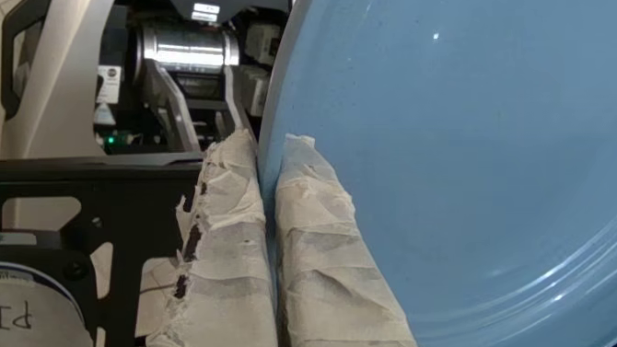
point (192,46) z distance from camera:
94 centimeters
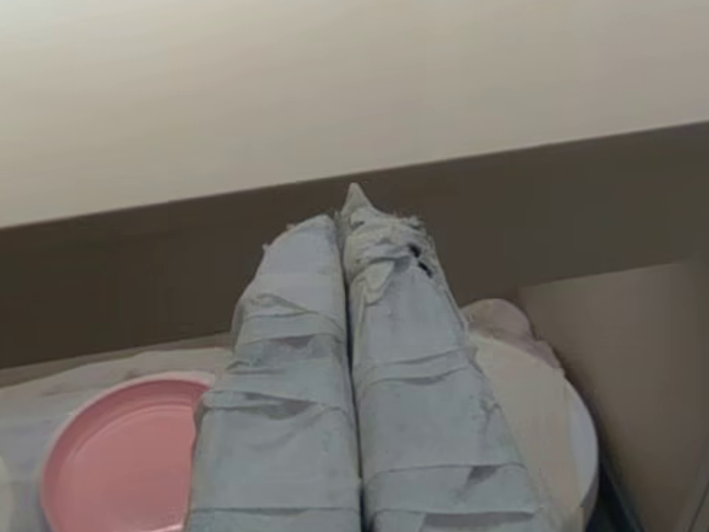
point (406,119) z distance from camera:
47 centimeters
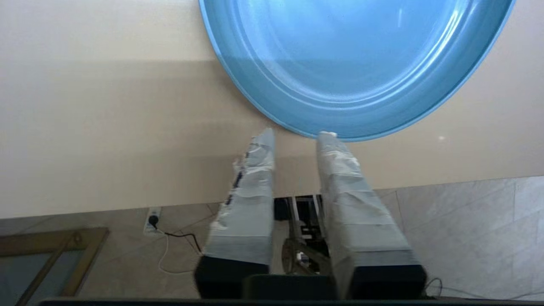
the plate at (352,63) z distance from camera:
20 centimeters
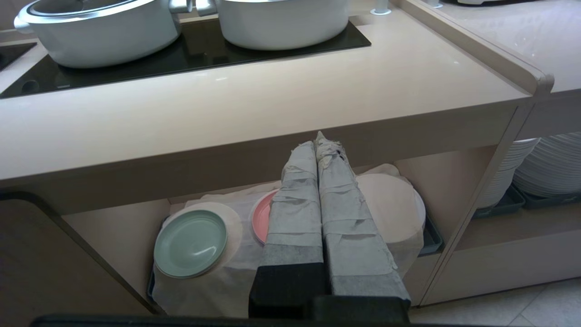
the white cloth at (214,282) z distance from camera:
72 centimeters
